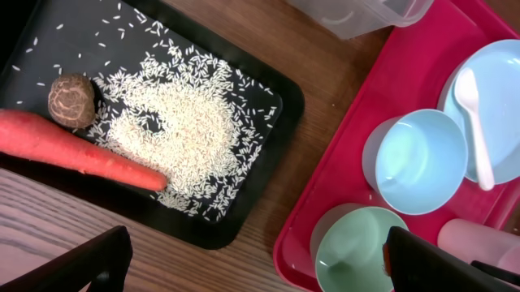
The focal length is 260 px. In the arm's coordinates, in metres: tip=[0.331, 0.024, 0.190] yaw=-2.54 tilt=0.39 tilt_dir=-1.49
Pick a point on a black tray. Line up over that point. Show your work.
Black tray: at (210, 234)
Where the gripper would land: (223, 156)
Gap right in the picture ≈ -0.015 m
Gap up in the picture ≈ -0.086 m
Picture right, in the arm's axes = (cos(yaw), sin(yaw)) = (cos(-2.54), sin(-2.54)) = (-0.824, -0.566)
Picture up, in the arm's axes = (-sin(yaw), cos(yaw)) = (0.566, -0.824)
Move = gap right × picture right + gap up × picture up = -0.015 × (-0.824, -0.566) + (-0.086) × (0.566, -0.824) = (-0.036, 0.079) m
New position = tip + move = (0.331, 0.024) + (-0.036, 0.079) = (0.295, 0.103) m
Distance to move = √((-0.036)² + 0.079²) = 0.087 m
Lined up to begin with (within 0.02 m)? 0.087 ≥ 0.02, so no
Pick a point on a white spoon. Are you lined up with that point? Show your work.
White spoon: at (466, 90)
Where the gripper would land: (223, 156)
Gap right in the picture ≈ 0.300 m
Gap up in the picture ≈ 0.079 m
Picture right, in the arm's axes = (cos(yaw), sin(yaw)) = (cos(-2.54), sin(-2.54)) = (-0.824, -0.566)
Picture up, in the arm's axes = (-sin(yaw), cos(yaw)) = (0.566, -0.824)
Move = gap right × picture right + gap up × picture up = 0.300 × (-0.824, -0.566) + 0.079 × (0.566, -0.824) = (-0.202, -0.235) m
New position = tip + move = (0.331, 0.024) + (-0.202, -0.235) = (0.129, -0.211) m
Distance to move = √((-0.202)² + (-0.235)²) = 0.310 m
Lined up (within 0.02 m)? 0.310 ≥ 0.02, so no
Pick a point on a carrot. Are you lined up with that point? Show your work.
Carrot: at (35, 140)
Where the gripper would land: (223, 156)
Gap right in the picture ≈ -0.159 m
Gap up in the picture ≈ 0.023 m
Picture right, in the arm's axes = (cos(yaw), sin(yaw)) = (cos(-2.54), sin(-2.54)) = (-0.824, -0.566)
Picture up, in the arm's axes = (-sin(yaw), cos(yaw)) = (0.566, -0.824)
Move = gap right × picture right + gap up × picture up = -0.159 × (-0.824, -0.566) + 0.023 × (0.566, -0.824) = (0.144, 0.071) m
New position = tip + move = (0.331, 0.024) + (0.144, 0.071) = (0.475, 0.095) m
Distance to move = √(0.144² + 0.071²) = 0.161 m
Lined up (within 0.02 m)? 0.161 ≥ 0.02, so no
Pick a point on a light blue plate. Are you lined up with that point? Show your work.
Light blue plate: at (493, 63)
Where the gripper would land: (223, 156)
Gap right in the picture ≈ 0.352 m
Gap up in the picture ≈ 0.116 m
Picture right, in the arm's axes = (cos(yaw), sin(yaw)) = (cos(-2.54), sin(-2.54)) = (-0.824, -0.566)
Picture up, in the arm's axes = (-sin(yaw), cos(yaw)) = (0.566, -0.824)
Move = gap right × picture right + gap up × picture up = 0.352 × (-0.824, -0.566) + 0.116 × (0.566, -0.824) = (-0.224, -0.295) m
New position = tip + move = (0.331, 0.024) + (-0.224, -0.295) = (0.107, -0.271) m
Distance to move = √((-0.224)² + (-0.295)²) = 0.370 m
Lined up (within 0.02 m)? 0.370 ≥ 0.02, so no
